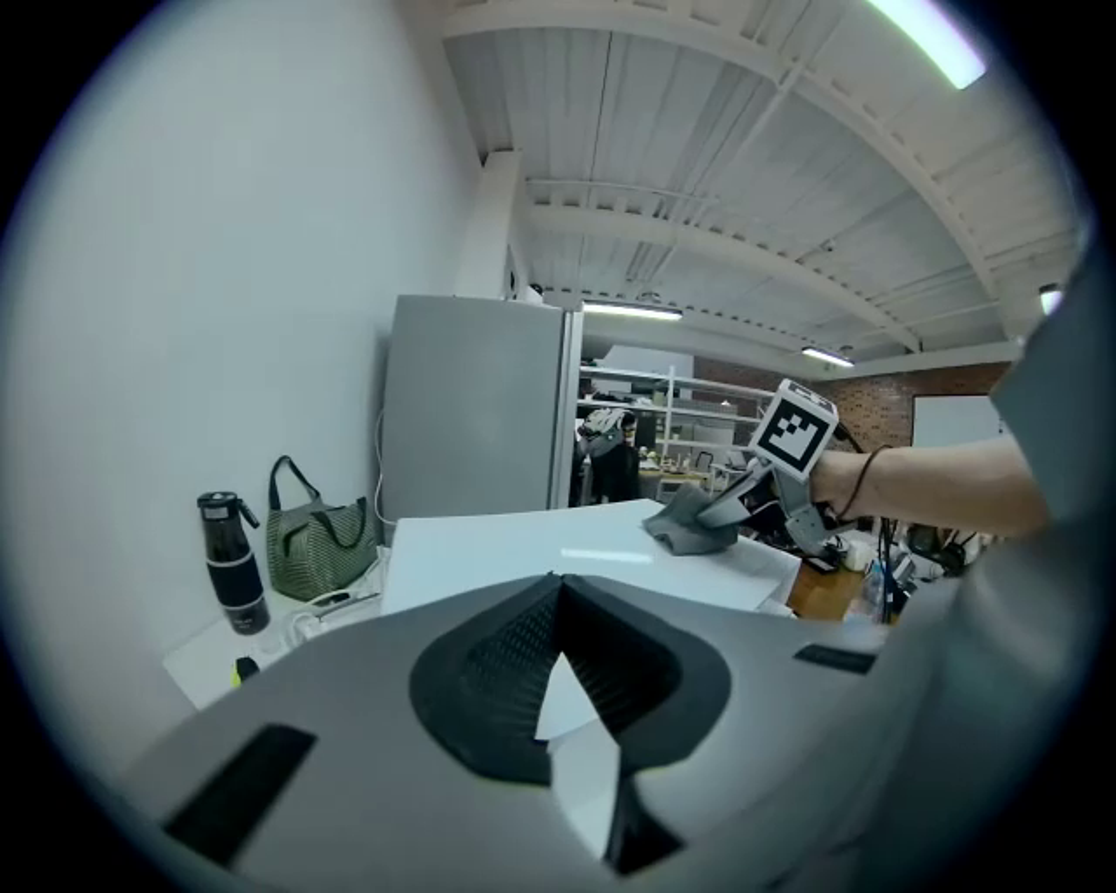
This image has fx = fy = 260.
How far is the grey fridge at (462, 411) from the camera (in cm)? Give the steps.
Physical size ≈ 63.7 cm
Endpoints: (383, 406), (575, 419)
Apparent size = sqrt((575 - 383)^2 + (419 - 406)^2) = 192 px
Distance = focal length * physical size / apparent size = 260 * 63.7 / 192 = 86.3 cm
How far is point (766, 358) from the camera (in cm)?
413.5
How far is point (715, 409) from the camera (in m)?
4.207
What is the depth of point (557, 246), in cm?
268.5
